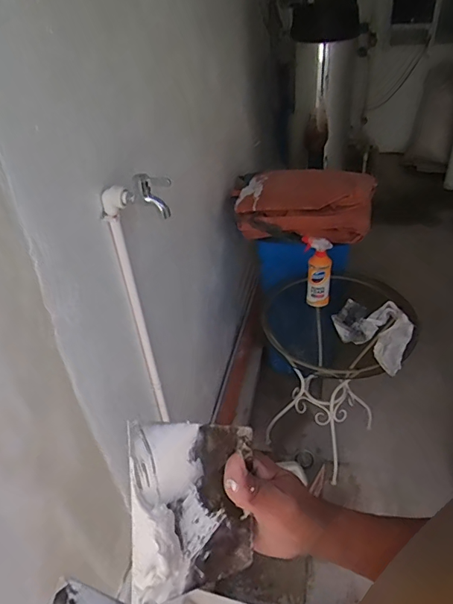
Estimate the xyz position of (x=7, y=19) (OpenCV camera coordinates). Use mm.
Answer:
(-275, -354, 561)

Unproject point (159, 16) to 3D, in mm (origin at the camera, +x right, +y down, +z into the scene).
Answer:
(-155, -659, 1032)

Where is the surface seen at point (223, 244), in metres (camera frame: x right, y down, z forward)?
(-0.012, -0.211, 1.637)

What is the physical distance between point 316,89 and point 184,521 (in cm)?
179.6

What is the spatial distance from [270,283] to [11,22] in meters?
1.27

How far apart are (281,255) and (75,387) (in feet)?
3.13

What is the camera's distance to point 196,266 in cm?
155.8

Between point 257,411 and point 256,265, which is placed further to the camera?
point 257,411

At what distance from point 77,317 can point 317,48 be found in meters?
1.48

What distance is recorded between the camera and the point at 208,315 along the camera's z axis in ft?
5.53

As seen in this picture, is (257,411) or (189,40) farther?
(257,411)

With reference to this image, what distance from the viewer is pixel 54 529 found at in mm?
800

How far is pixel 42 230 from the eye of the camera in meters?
0.67

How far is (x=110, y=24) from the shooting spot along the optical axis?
84.4 centimetres

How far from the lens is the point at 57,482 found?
799 mm

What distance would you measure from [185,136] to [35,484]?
0.96 metres

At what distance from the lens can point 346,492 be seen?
165.8 centimetres

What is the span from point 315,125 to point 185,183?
2.747 ft

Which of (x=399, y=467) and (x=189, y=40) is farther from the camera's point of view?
(x=399, y=467)

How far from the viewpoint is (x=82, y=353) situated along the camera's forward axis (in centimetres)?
82.6

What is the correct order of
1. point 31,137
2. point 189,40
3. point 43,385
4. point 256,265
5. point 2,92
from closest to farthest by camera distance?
point 2,92
point 31,137
point 43,385
point 189,40
point 256,265

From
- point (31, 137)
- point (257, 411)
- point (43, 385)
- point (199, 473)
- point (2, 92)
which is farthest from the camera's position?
point (257, 411)

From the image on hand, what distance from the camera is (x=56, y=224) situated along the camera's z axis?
696mm
